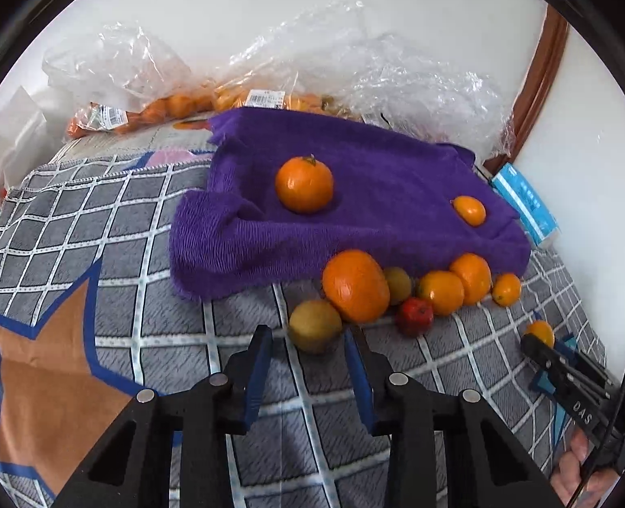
How much more depth does the point at (338, 177) have than the yellow-green fruit near (315, 326)?
A. 207 mm
B. 121 mm
B
How far is the red fruit near (414, 317) from me, looking through this camera?
A. 134 mm
B. 195 mm
A
From the camera's point of view, which is nearer: the point at (256, 259) or the purple towel near (374, 198)?
A. the point at (256, 259)
B. the purple towel near (374, 198)
A
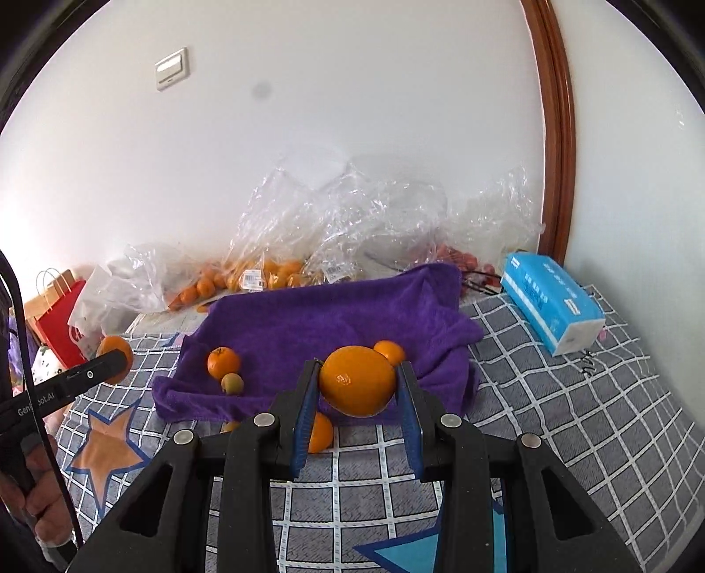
How far is the blue tissue pack near (551, 300) from me, looking through this camera?
A. 262 mm
B. 133 mm
A
From the camera's point of view, which is nearer: the small yellowish fruit near (232, 384) or the smoother orange near (357, 381)?
A. the smoother orange
B. the small yellowish fruit
A
